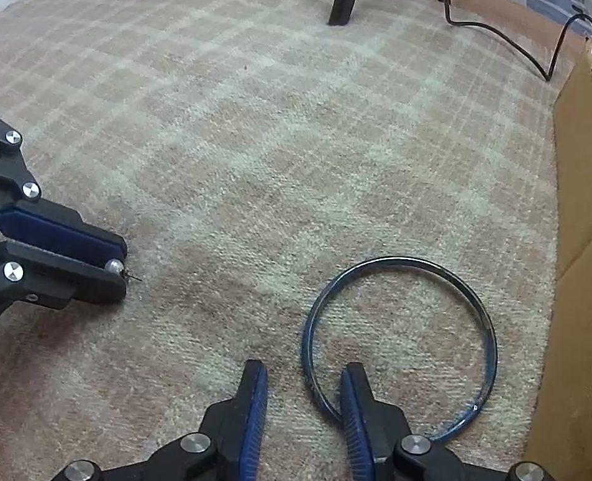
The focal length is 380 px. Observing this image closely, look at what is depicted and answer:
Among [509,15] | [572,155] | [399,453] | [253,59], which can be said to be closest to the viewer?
[399,453]

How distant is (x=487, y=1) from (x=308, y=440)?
421 millimetres

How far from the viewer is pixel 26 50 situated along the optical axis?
26.1 centimetres

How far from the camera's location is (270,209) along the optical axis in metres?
0.16

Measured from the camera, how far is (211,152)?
17.6cm

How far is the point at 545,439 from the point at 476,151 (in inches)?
5.55

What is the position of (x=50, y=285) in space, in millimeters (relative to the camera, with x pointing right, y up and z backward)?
(-86, -14, -113)

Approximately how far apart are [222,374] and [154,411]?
0.091ft

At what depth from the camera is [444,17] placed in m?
0.27

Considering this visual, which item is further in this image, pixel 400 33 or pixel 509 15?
pixel 509 15

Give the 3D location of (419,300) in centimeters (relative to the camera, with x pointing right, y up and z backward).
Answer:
(4.6, -2.2, -13.5)

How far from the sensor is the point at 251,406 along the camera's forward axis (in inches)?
3.67

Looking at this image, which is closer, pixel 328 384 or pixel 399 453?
pixel 399 453

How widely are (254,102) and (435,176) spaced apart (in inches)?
3.98

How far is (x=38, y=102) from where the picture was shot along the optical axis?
21.1cm

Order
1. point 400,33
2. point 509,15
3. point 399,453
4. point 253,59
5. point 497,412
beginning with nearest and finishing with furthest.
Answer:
point 399,453 → point 497,412 → point 253,59 → point 400,33 → point 509,15

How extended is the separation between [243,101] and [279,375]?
0.14 m

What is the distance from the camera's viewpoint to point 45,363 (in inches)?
4.75

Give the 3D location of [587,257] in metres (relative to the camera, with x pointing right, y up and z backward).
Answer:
(0.107, -0.004, -0.111)

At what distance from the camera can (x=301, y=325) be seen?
0.429ft

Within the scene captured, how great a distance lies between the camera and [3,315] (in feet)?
0.43

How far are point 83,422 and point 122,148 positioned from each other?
13.2 centimetres
